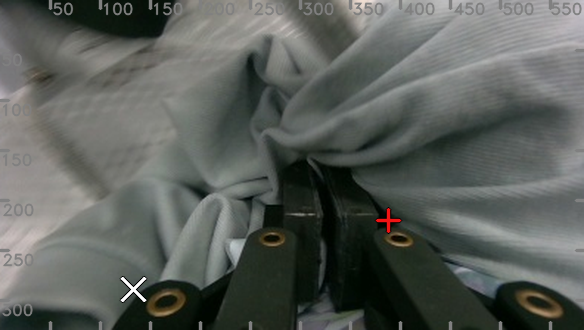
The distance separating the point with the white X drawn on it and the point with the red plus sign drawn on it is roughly 2.9 inches.
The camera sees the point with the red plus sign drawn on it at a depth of 3.4 inches.
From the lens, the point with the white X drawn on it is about 3.6 inches away.
